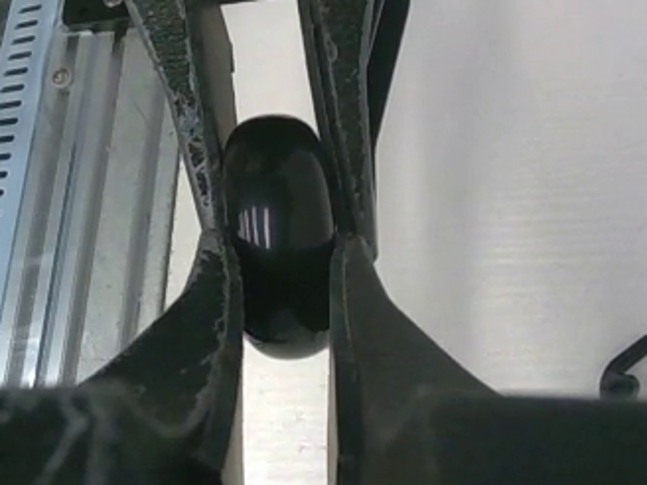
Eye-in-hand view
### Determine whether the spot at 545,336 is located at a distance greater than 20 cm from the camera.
yep

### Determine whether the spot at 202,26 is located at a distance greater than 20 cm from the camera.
nope

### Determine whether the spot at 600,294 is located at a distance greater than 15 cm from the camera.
yep

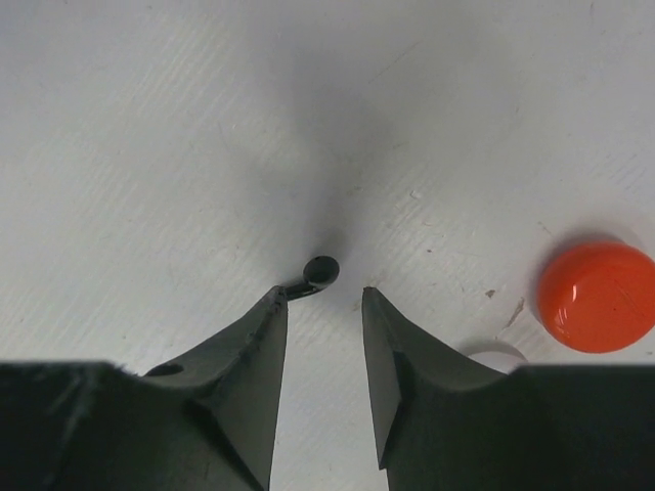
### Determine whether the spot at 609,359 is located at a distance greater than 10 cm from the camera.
yep

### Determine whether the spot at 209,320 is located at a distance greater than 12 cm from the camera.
yep

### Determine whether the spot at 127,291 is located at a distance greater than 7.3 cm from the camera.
yep

